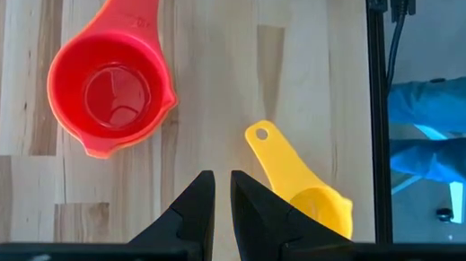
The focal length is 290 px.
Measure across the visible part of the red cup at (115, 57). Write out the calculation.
Real size: about 8.1 cm
Opposite edges: (81, 31), (175, 104)
Size in the image = sqrt((175 - 81)^2 + (104 - 31)^2) = 119 px
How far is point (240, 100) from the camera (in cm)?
28.2
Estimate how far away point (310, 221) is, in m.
0.067
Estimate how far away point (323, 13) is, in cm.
31.1
